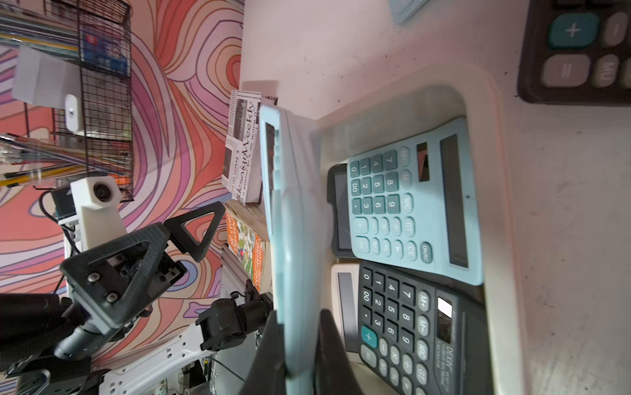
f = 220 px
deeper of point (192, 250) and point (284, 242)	Point (192, 250).
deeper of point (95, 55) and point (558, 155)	Point (95, 55).
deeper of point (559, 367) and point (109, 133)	Point (109, 133).
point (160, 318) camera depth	70.2 centimetres.
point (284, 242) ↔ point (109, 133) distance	54.3 centimetres.
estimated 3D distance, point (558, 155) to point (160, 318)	93.4 centimetres.
